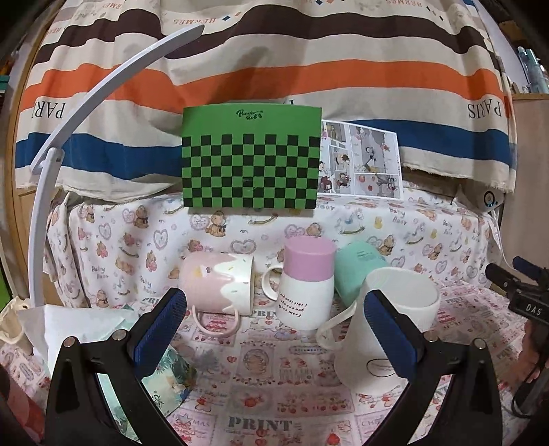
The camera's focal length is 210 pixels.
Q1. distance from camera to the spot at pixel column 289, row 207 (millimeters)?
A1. Estimated at 267 mm.

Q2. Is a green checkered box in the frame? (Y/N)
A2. Y

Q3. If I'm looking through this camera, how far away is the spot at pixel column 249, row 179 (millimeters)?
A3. I'd say 253 mm.

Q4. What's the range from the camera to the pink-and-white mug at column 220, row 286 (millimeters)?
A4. It's 236 mm away.

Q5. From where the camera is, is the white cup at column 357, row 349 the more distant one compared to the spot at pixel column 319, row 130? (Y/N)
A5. N

